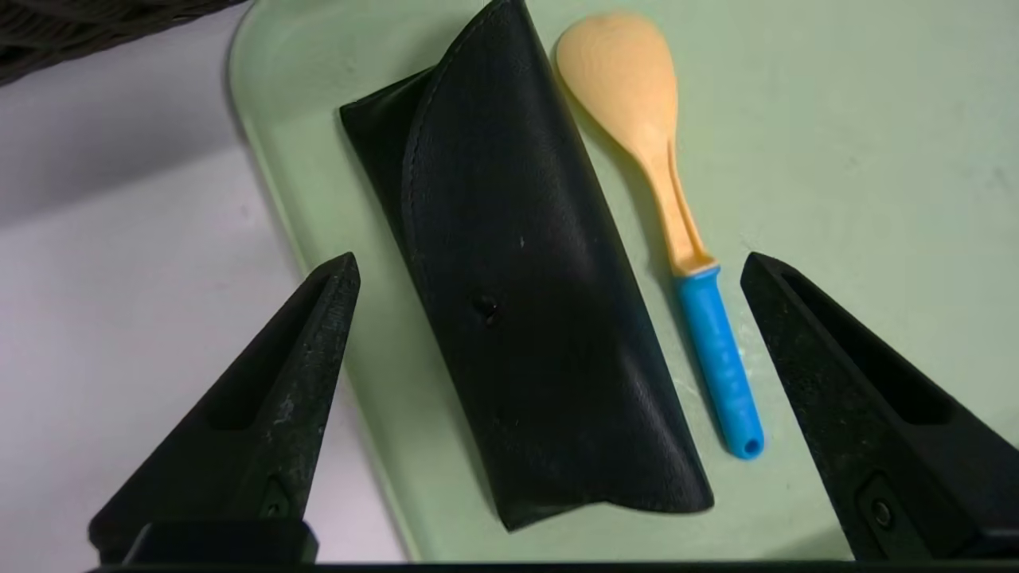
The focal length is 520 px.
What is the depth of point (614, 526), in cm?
19.5
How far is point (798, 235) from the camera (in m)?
0.201
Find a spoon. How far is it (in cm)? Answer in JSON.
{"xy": [614, 56], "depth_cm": 18.2}
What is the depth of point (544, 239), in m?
0.155
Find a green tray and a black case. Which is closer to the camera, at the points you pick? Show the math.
Green tray: at (850, 110), depth ≈ 20.2 cm
Black case: at (465, 138), depth ≈ 15.4 cm
Comparison: 15.4 < 20.2
Answer: black case
